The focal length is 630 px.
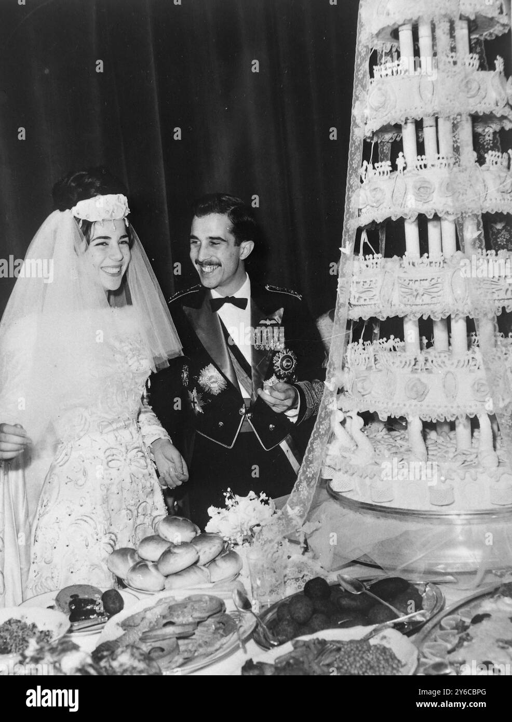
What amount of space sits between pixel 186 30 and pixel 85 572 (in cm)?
222

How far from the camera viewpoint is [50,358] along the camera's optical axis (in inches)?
97.5

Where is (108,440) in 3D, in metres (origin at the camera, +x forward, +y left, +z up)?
(2.50, 0.58, -0.32)

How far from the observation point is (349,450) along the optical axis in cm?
233

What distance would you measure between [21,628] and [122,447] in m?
0.73

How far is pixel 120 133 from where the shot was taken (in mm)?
2604

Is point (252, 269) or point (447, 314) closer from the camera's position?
point (447, 314)

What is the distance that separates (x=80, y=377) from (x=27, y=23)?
1.46 metres

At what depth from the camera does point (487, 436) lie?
2.17m

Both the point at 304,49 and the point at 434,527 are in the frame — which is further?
the point at 304,49

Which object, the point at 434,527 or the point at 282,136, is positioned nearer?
the point at 434,527

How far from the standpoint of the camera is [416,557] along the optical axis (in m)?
2.17

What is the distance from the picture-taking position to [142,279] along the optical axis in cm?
264

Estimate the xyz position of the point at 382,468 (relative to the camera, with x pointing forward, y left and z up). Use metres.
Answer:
(2.23, -0.45, -0.38)

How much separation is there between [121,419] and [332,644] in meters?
1.18

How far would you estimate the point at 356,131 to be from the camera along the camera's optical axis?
2.30 metres

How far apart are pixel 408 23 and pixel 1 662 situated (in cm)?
259

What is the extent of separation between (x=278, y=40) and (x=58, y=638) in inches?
95.0

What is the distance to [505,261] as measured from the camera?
2.15 m

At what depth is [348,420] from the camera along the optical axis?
234 cm

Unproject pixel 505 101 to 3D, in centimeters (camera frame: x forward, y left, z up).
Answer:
(214, -84, 88)
